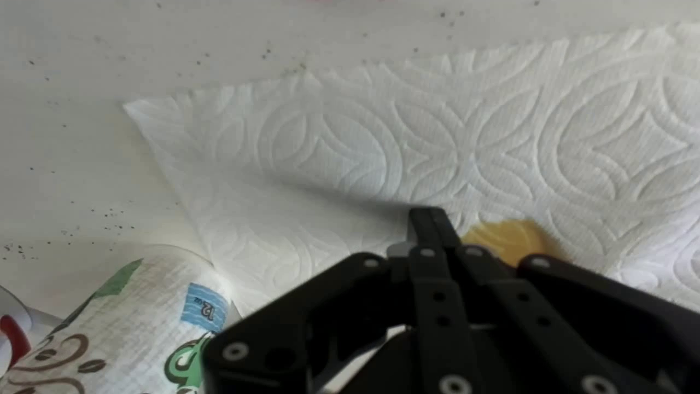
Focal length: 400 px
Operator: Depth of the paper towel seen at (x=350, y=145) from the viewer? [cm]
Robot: 15.6 cm
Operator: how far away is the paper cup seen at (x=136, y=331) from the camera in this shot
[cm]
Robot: 17.0 cm
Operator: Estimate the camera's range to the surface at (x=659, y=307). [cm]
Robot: 10.0 cm
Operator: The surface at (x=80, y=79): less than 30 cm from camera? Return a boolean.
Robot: true
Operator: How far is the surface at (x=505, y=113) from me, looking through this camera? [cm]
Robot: 13.8 cm
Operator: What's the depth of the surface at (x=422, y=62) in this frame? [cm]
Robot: 13.3 cm
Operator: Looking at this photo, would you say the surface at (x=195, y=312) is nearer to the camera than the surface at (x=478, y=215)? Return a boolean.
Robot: false
